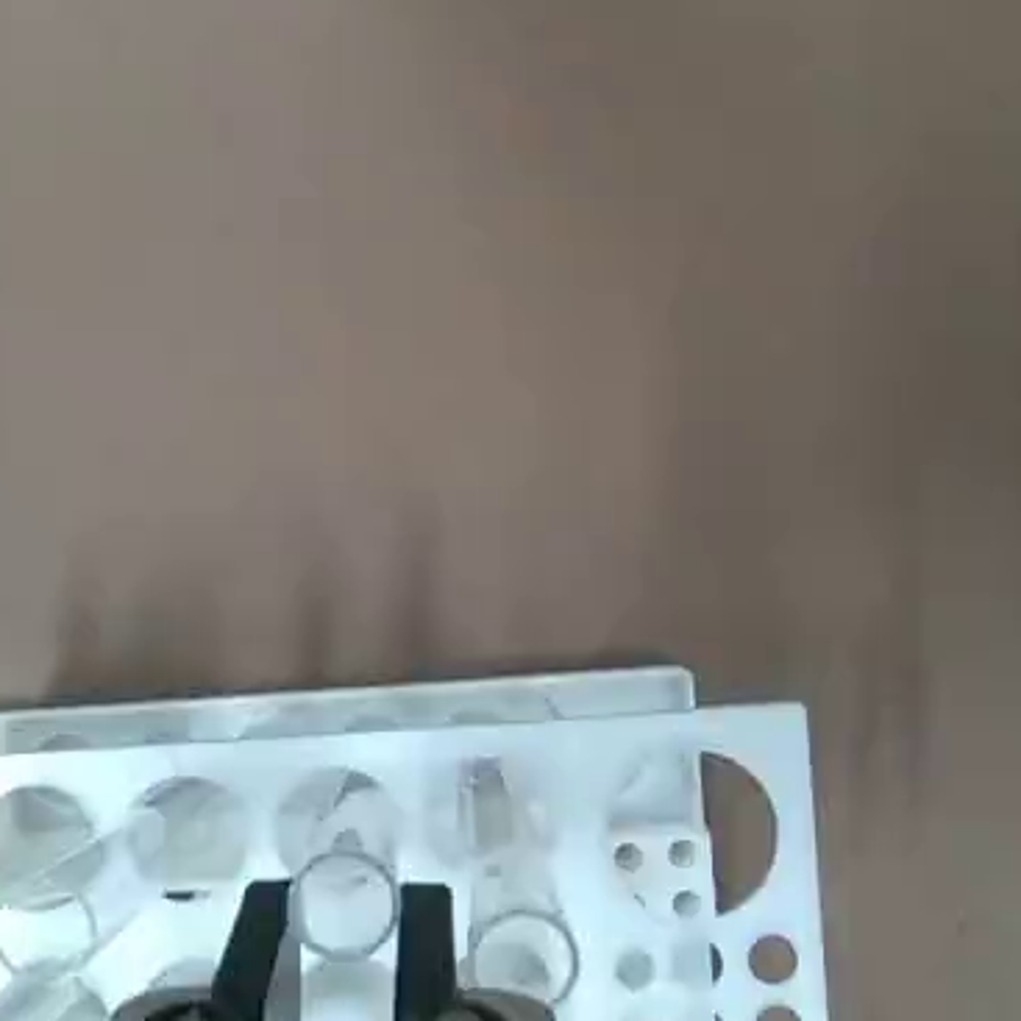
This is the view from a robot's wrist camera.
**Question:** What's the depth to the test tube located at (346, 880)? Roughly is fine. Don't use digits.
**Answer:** Eighteen centimetres

